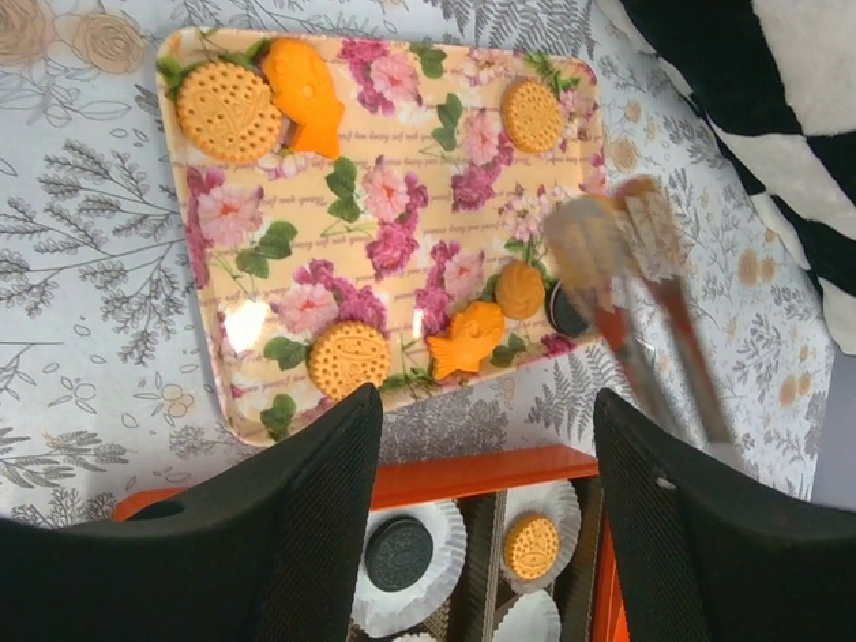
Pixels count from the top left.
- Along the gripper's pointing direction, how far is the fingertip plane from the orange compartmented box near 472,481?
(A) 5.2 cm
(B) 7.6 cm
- B
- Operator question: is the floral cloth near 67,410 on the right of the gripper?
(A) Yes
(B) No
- B
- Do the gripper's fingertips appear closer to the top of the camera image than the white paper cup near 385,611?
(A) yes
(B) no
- A
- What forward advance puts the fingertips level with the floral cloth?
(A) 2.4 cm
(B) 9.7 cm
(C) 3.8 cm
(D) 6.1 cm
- D
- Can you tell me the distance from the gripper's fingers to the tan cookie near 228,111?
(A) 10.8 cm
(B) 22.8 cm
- B
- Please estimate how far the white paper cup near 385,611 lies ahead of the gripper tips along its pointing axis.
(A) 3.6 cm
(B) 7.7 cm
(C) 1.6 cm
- C
